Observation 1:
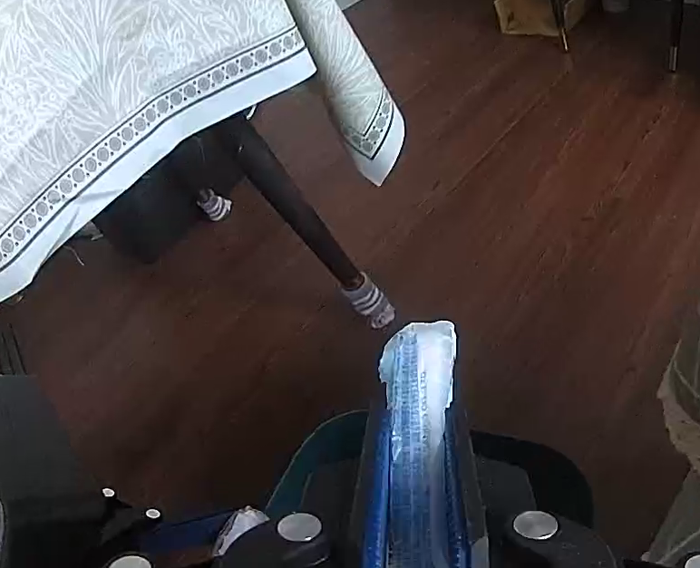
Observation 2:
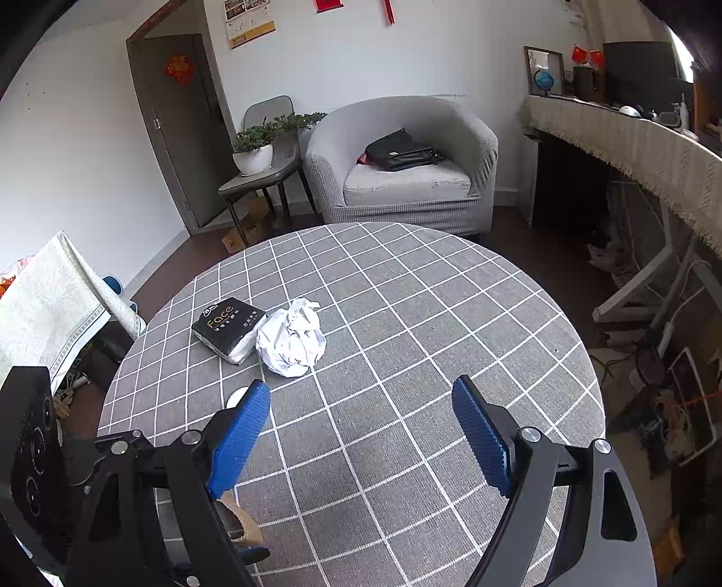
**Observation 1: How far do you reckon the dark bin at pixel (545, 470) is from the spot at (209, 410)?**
61.0 cm

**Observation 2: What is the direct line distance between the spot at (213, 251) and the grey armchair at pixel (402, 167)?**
139.3 cm

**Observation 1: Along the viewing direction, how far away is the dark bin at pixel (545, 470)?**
35.7 cm

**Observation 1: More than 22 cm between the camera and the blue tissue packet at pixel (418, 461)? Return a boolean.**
False

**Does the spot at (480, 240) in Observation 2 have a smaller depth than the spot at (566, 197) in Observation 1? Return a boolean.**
False

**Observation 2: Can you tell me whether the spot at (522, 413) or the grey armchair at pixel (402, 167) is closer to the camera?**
The spot at (522, 413)

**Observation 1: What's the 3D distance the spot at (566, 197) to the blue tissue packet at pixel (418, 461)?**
89.7 cm

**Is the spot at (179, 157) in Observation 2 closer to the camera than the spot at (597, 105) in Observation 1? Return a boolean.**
False

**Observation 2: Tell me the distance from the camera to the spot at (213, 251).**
171.4 cm

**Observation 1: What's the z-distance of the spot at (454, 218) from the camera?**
95.9 cm

